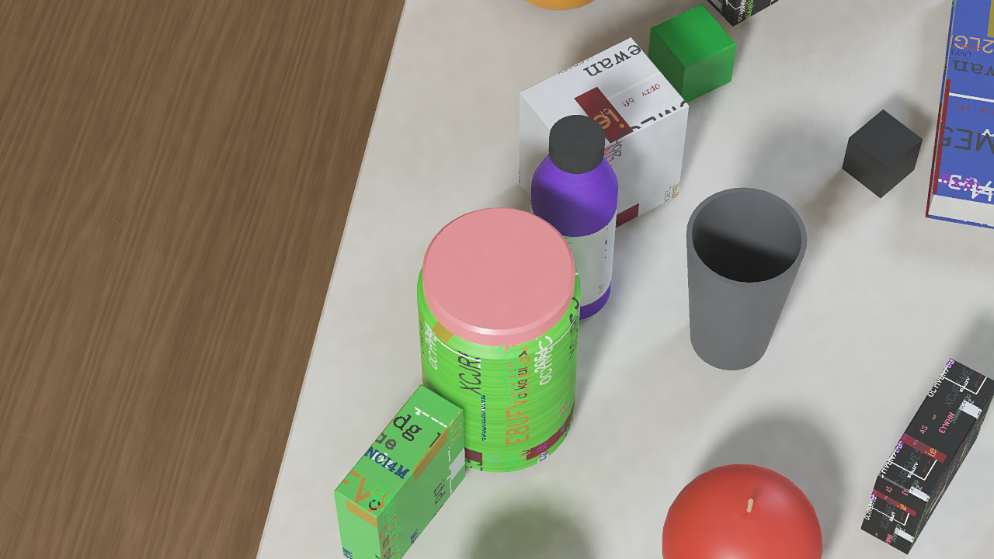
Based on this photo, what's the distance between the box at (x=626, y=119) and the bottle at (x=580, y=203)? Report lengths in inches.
about 3.3 inches
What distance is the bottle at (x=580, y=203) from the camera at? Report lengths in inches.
about 44.7 inches
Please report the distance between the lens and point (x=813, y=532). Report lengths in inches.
about 42.7 inches
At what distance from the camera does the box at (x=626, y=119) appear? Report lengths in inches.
about 47.1 inches
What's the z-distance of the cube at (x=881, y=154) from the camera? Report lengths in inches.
about 49.4 inches
